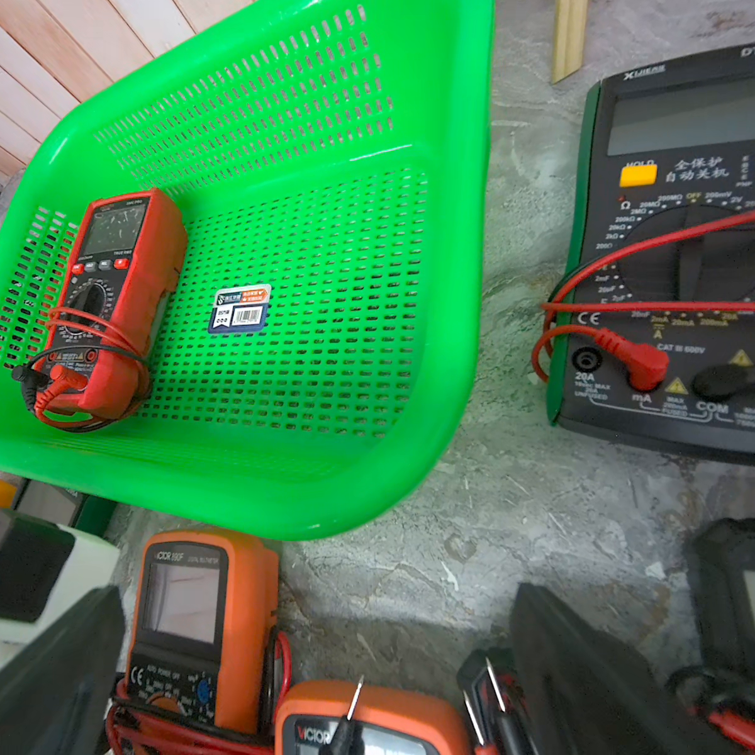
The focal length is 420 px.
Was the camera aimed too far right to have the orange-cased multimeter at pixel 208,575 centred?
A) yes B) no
A) yes
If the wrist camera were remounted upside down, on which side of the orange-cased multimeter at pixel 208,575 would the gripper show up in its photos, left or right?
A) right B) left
B) left
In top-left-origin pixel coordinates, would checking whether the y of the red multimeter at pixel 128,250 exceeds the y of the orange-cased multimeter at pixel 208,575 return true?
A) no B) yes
A) no
